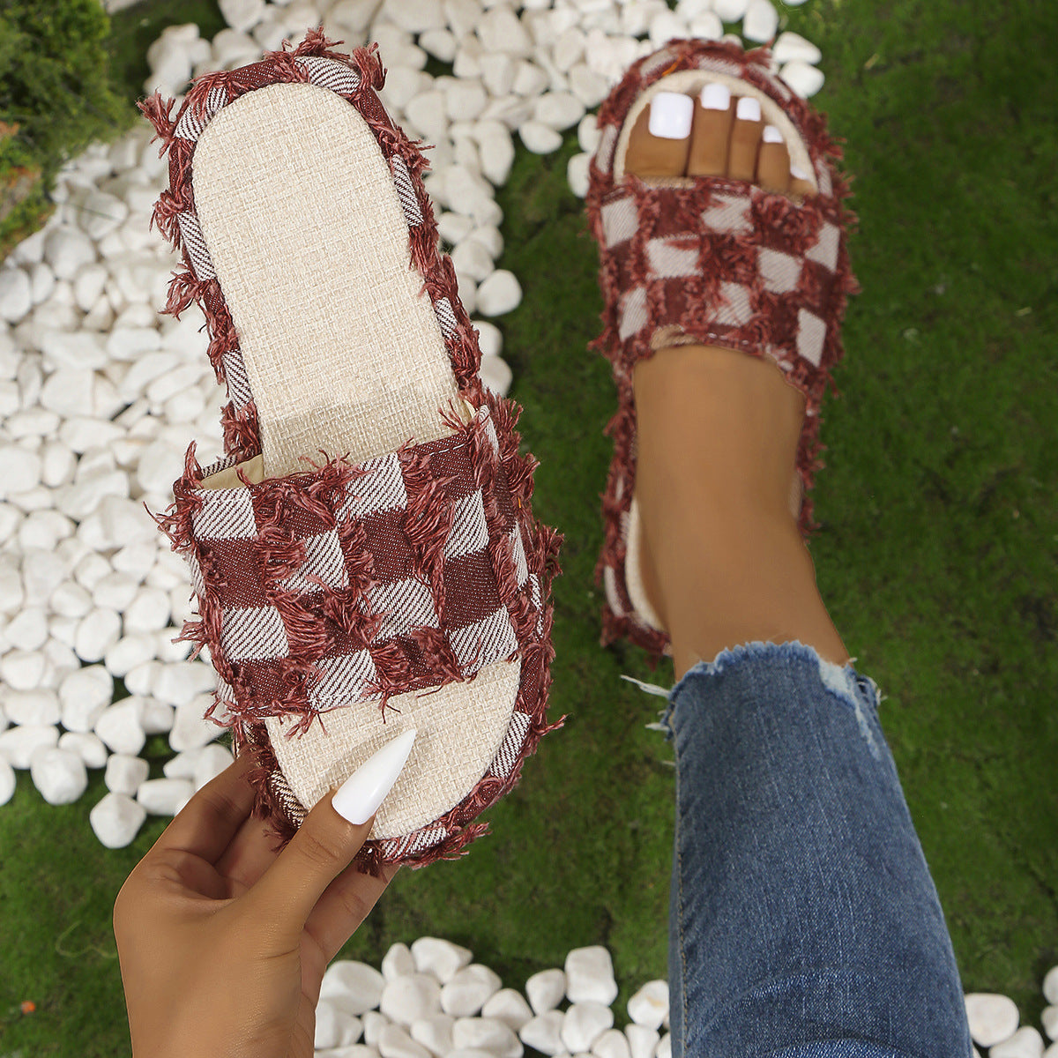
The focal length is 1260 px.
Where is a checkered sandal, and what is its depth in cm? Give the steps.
Position in the image: (383, 481)
Endpoints: (269, 56), (428, 862)
Span in pixels = √((428 - 269)² + (862 - 56)²) = 822 px
True span ≈ 26.8 cm
Depth = focal length · true span / span in pixels = 1260 · 26.8 / 822 = 41.1 cm
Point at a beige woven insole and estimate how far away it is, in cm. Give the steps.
Position in the image: (340, 391)
Endpoints: (282, 84), (425, 824)
Span in pixels = √((425 - 282)² + (824 - 84)²) = 754 px
True span ≈ 24.6 cm
Depth = focal length · true span / span in pixels = 1260 · 24.6 / 754 = 41.1 cm
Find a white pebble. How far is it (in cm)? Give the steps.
Position in the image: (353, 986)
Endpoints: (324, 978), (381, 994)
Span in pixels = √((381 - 324)² + (994 - 978)²) = 59 px
True span ≈ 2.5 cm
Depth = focal length · true span / span in pixels = 1260 · 2.5 / 59 = 53.4 cm
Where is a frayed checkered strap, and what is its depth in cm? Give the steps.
Position in the image: (361, 577)
Endpoints: (206, 618), (517, 529)
Span in pixels = √((517 - 206)² + (618 - 529)²) = 323 px
True span ≈ 10.2 cm
Depth = focal length · true span / span in pixels = 1260 · 10.2 / 323 = 39.8 cm
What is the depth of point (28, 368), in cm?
54.7
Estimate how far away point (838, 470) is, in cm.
55.8
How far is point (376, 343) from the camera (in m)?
0.409
